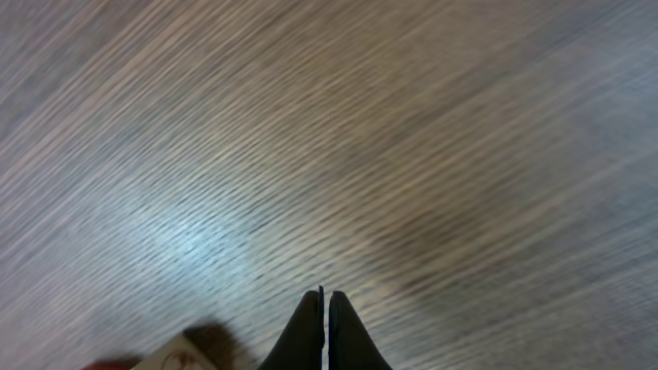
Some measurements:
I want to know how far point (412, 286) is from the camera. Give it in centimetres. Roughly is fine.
About 12 cm from the camera.
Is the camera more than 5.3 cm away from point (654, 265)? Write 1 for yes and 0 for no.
1
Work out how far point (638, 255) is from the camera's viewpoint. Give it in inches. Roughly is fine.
Roughly 4 in from the viewpoint.
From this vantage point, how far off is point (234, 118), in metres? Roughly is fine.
Close to 0.13 m.
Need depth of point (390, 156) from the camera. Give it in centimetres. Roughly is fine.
Roughly 12 cm from the viewpoint.
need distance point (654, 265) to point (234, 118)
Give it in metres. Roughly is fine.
That's roughly 0.15 m.
